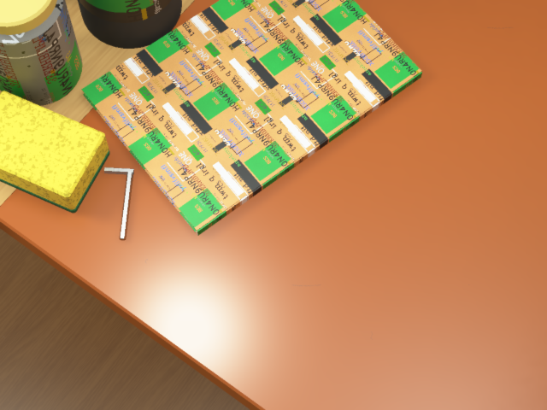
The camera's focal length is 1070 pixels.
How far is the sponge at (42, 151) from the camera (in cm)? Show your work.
Actual size ~ 6.6 cm
Edges: (25, 192), (58, 115)
Size in pixels = sqrt((58 - 25)**2 + (192 - 115)**2) = 84 px
Depth = focal length * actual size / size in pixels = 1070 * 6.6 / 84 = 84.1 cm
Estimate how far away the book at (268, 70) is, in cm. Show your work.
Actual size ~ 23.6 cm
Edges: (139, 162), (359, 6)
Size in pixels = sqrt((359 - 139)**2 + (162 - 6)**2) = 270 px
Depth = focal length * actual size / size in pixels = 1070 * 23.6 / 270 = 93.5 cm
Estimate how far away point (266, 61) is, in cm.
90.1
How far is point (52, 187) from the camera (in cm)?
82.5
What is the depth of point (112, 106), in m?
0.88
